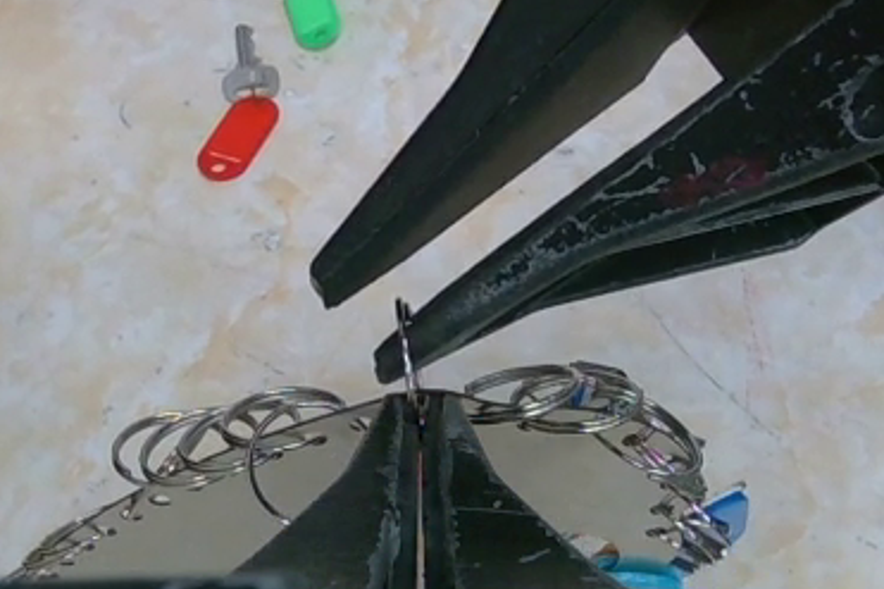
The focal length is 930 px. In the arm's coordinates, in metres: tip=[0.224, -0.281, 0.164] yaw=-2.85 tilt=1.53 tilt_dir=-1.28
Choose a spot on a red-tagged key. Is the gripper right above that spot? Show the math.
Red-tagged key: pixel (234, 144)
Spot straight below the gripper: (425, 422)
Error right in the image ≈ -0.089 m
Error up in the image ≈ 0.216 m
Image right, in the arm's axes = (cos(yaw), sin(yaw)) = (cos(-2.85), sin(-2.85)) = (-0.958, -0.287)
Image up, in the arm's axes = (-sin(yaw), cos(yaw)) = (0.287, -0.958)
Move = error right × image right + error up × image up = -0.089 × (-0.958, -0.287) + 0.216 × (0.287, -0.958) = (0.147, -0.181) m
New position = tip + move = (0.224, -0.281) + (0.147, -0.181) = (0.371, -0.462) m
Length of the move = √(0.147² + (-0.181)²) = 0.233 m
Lined up (within 0.02 m)? 0.233 ≥ 0.02, so no
